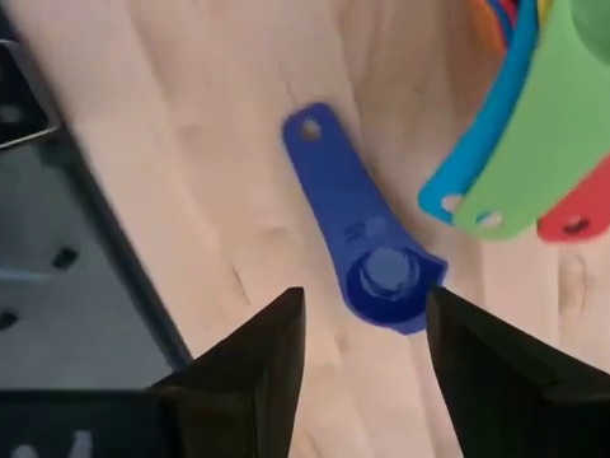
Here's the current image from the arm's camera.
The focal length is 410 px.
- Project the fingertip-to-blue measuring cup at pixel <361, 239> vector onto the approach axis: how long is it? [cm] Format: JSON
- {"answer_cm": 9.9}
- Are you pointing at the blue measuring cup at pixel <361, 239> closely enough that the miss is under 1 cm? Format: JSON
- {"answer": false}
